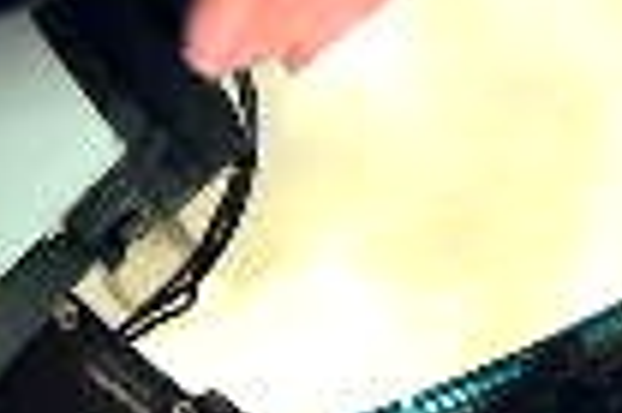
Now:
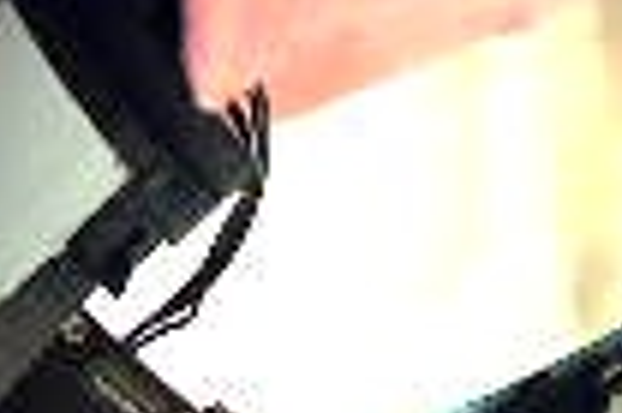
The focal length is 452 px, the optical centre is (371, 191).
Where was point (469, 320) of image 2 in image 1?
[434, 186]
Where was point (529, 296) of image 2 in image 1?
[564, 149]
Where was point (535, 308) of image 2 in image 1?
[575, 182]
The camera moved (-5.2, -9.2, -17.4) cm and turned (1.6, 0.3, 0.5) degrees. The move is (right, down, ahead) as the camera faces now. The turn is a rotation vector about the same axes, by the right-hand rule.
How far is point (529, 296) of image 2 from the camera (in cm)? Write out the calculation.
In image 1: (564, 149)
Lens distortion: too large to triangulate
Estimated depth ≈ 33.1 cm
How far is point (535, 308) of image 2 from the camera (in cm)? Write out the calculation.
In image 1: (575, 182)
Lens distortion: too large to triangulate
Estimated depth ≈ 34.0 cm
